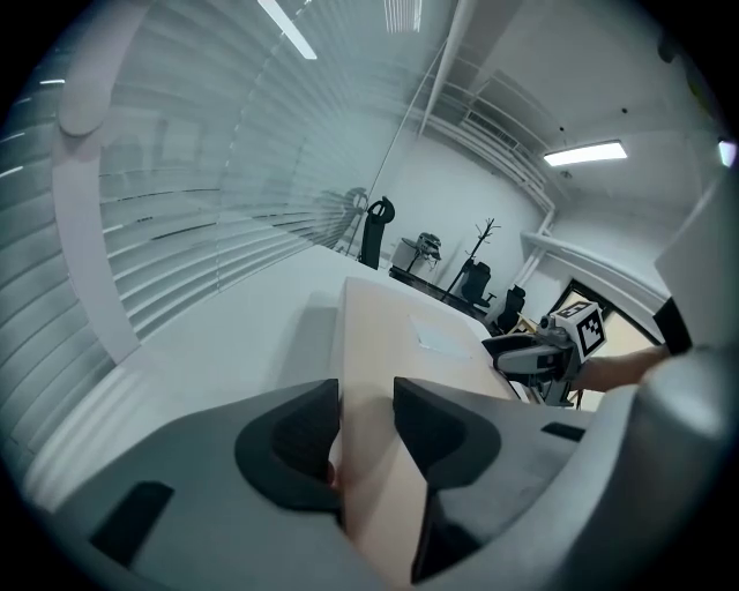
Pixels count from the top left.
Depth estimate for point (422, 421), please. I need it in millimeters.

Looks like 71 millimeters.

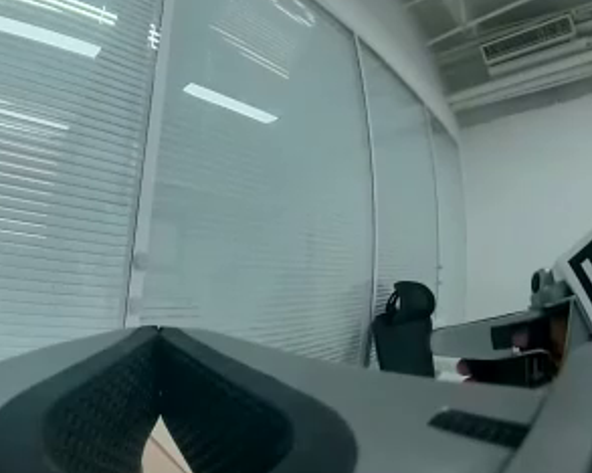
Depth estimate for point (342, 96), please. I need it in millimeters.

Looks like 1370 millimeters.

